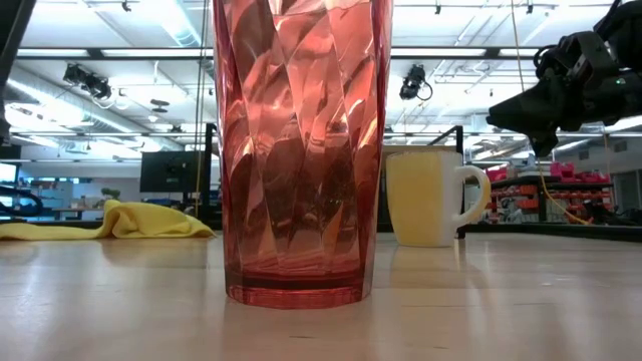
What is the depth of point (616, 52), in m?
0.40
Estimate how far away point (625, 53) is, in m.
0.40
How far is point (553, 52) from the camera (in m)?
0.42
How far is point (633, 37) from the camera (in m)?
0.39
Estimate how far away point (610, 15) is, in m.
0.41
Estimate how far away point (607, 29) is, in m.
0.41
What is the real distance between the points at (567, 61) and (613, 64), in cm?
9.5
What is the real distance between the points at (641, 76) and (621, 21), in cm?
7.6
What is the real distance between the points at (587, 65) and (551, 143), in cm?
14.8
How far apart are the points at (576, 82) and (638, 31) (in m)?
0.10
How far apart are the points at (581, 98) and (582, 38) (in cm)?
6.5
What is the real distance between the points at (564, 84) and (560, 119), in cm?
5.8
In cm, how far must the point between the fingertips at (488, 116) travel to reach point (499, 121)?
1.7
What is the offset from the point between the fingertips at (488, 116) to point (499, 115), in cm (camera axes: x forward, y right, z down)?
-1.6, 0.6, 0.2
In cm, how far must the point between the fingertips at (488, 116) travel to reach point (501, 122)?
2.0
